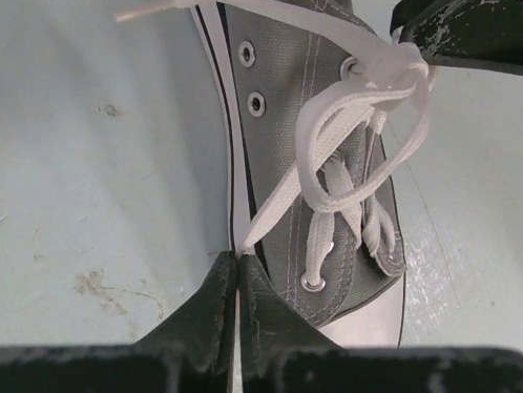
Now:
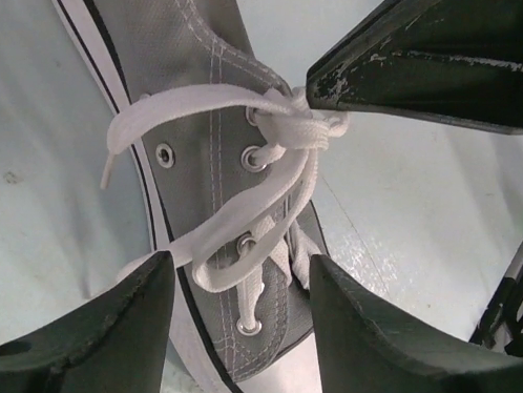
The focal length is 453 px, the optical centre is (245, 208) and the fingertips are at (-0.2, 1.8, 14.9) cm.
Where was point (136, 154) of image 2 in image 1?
[226, 105]
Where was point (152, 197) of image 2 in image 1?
[237, 147]
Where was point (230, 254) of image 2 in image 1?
[303, 208]
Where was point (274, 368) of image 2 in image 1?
[330, 327]
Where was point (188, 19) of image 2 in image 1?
out of view
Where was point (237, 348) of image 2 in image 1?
[298, 302]
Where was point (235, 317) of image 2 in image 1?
[301, 272]
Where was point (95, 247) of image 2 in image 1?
[175, 186]
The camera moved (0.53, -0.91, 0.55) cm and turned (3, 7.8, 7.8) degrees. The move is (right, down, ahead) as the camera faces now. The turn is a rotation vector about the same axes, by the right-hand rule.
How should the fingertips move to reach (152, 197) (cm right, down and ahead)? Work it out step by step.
Same point in image 1: (237, 147)
Lens distortion: small
With the camera's turn undone = (237, 147) rotated by (-3, -7.8, -7.8) degrees = (168, 176)
Shift in y = 176 - 197 = -21 px
Pixels from centre = 176 - 208 = -32 px
Depth = (focal length · move down - pixels from centre · move ahead) / shift = (453 · (-0.91) - (-32) · 0.55) / (-21) = (-412.23 - (-17.6)) / (-21) = -394.63 / (-21) = 18.8 cm
Right of the camera = (x - centre x) · depth / focal length = (152 - 245) · 18.8 / 453 = -3.9 cm
Down from the camera = (y - centre y) · depth / focal length = (197 - 208) · 18.8 / 453 = -0.5 cm
Offset = (right, down, depth) - fingertips = (-3.9, -0.5, 18.8) - (-0.2, 1.8, 14.9) = (-3.7, -2.3, 3.9) cm
Is that point where the fingertips would close? no
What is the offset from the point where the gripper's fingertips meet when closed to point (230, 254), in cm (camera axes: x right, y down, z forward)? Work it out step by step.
Same point in image 1: (303, 208)
Lens distortion: small
With the camera's turn undone = (303, 208) rotated by (-3, -7.8, -7.8) degrees = (242, 228)
Shift in y = 228 - 254 = -26 px
Pixels from centre = 228 - 208 = 20 px
Depth = (focal length · move down - pixels from centre · move ahead) / shift = (453 · (-0.91) - 20 · 0.55) / (-26) = (-412.23 - 11) / (-26) = -423.23 / (-26) = 16.3 cm
Right of the camera = (x - centre x) · depth / focal length = (230 - 245) · 16.3 / 453 = -0.5 cm
Down from the camera = (y - centre y) · depth / focal length = (254 - 208) · 16.3 / 453 = 1.7 cm
Offset = (right, down, depth) - fingertips = (-0.5, 1.7, 16.3) - (-0.2, 1.8, 14.9) = (-0.3, -0.1, 1.4) cm
Is that point where the fingertips would close? maybe
